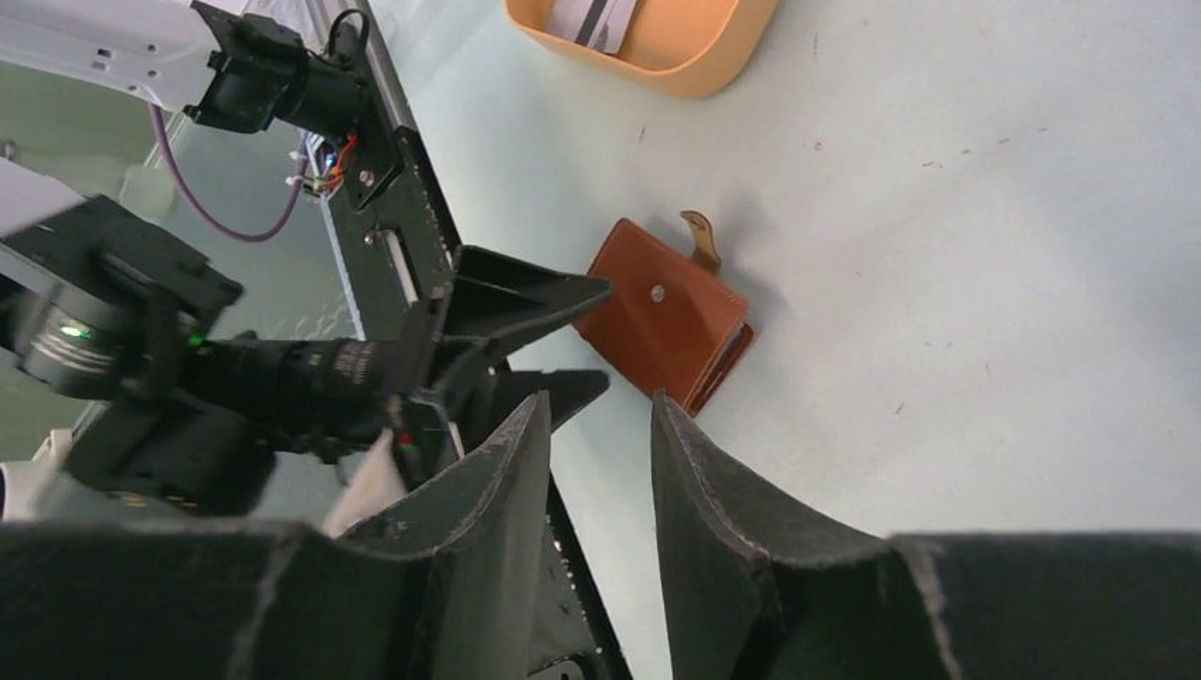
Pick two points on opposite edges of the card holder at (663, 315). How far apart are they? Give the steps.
Physical size ~ 10.4 cm
Opposite edges: (600, 249), (741, 355)
Size in pixels = sqrt((741 - 600)**2 + (355 - 249)**2) = 176 px
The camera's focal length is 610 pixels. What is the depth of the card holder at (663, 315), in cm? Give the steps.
Depth = focal length * physical size / size in pixels = 610 * 10.4 / 176 = 36.0 cm
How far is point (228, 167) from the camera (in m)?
0.737
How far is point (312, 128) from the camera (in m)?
0.548
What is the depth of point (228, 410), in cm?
26.7
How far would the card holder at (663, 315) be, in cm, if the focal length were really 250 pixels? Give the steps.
Depth = focal length * physical size / size in pixels = 250 * 10.4 / 176 = 14.8 cm
